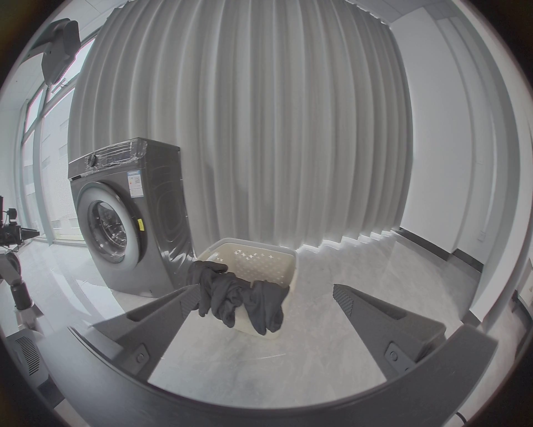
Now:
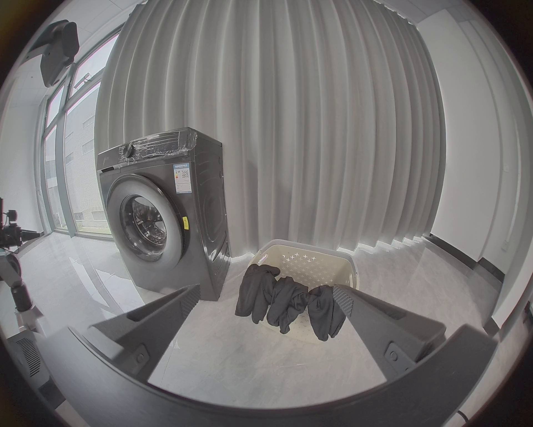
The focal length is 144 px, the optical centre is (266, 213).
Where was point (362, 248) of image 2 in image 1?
[328, 244]
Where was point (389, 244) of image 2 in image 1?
[356, 239]
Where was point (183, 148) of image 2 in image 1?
[134, 157]
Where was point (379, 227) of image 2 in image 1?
[342, 223]
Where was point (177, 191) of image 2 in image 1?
[131, 196]
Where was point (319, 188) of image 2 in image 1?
[276, 187]
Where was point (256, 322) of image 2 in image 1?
[202, 315]
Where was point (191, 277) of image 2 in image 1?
[152, 276]
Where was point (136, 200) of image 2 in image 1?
[101, 205]
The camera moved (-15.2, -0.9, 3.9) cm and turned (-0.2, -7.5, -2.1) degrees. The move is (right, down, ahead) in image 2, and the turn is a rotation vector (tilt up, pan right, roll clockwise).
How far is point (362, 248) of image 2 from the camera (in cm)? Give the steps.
In image 1: (328, 244)
Lens distortion: too large to triangulate
Depth by eye: about 116.0 cm
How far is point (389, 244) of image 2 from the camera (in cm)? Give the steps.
In image 1: (356, 239)
Lens distortion: too large to triangulate
Depth by eye: about 113.9 cm
